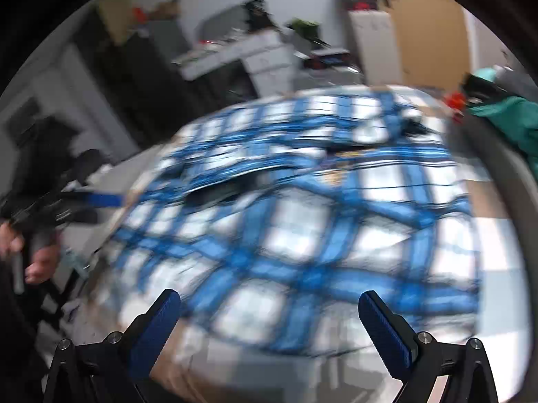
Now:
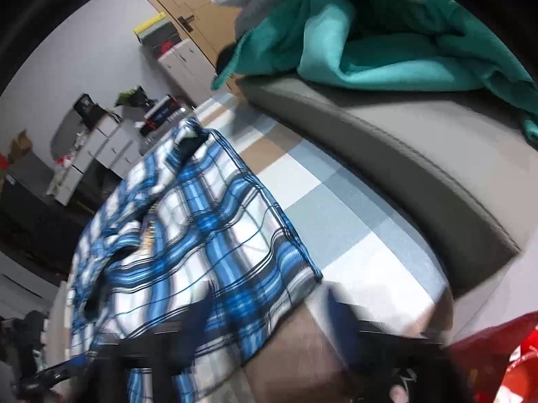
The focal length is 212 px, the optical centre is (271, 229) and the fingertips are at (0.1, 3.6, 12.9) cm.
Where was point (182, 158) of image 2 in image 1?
[399, 131]
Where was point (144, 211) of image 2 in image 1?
[335, 149]
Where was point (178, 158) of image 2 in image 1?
[398, 129]
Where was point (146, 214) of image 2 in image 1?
[335, 152]
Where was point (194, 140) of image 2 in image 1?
[414, 125]
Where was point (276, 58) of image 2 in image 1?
[524, 137]
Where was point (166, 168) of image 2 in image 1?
[382, 128]
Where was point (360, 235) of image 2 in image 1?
[512, 329]
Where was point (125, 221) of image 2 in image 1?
[309, 144]
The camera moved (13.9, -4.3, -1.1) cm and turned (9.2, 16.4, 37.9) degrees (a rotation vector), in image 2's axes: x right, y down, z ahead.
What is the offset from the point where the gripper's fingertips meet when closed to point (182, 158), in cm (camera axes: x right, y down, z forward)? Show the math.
Match in image 1: (399, 131)
Lens distortion: too large to triangulate
Depth ≈ 28.2 cm
Right of the camera ≈ -13.3 cm
Down from the camera ≈ -10.5 cm
From the fingertips = (right, down, depth) − fingertips = (-13.3, -10.5, 28.2) − (0.1, 3.6, 12.9) = (-13.4, -14.1, 15.3) cm
Between the fingers? no
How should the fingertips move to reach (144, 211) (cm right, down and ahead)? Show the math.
Match in image 1: (335, 149)
Lens distortion: too large to triangulate
Depth ≈ 27.0 cm
Right of the camera ≈ -18.7 cm
Down from the camera ≈ -2.6 cm
From the fingertips = (right, down, depth) − fingertips = (-18.7, -2.6, 27.0) − (0.1, 3.6, 12.9) = (-18.8, -6.2, 14.1) cm
Between the fingers? no
